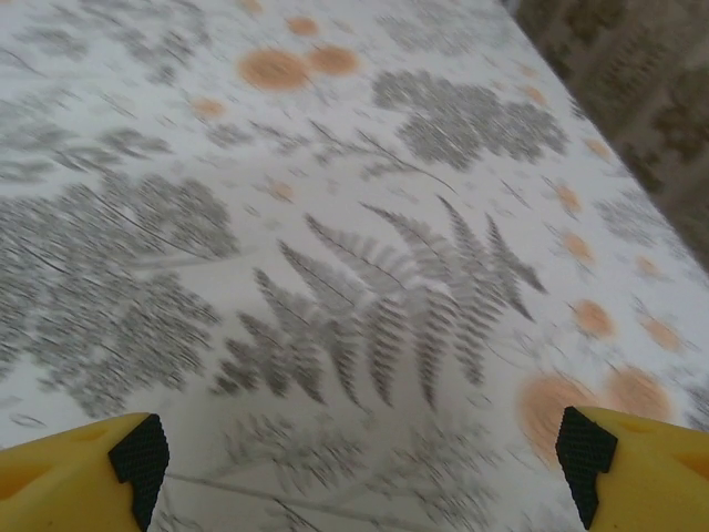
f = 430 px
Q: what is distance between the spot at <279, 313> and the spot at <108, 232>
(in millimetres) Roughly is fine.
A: 79
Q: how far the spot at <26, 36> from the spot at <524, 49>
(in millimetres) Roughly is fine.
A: 329
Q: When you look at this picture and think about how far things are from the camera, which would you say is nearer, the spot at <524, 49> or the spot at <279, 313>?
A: spot at <279, 313>
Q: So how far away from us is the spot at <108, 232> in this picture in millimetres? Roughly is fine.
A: 177
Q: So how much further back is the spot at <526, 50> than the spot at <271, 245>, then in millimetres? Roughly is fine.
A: 146
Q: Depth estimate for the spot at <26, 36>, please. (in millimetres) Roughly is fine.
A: 228
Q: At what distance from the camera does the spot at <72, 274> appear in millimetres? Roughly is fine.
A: 164
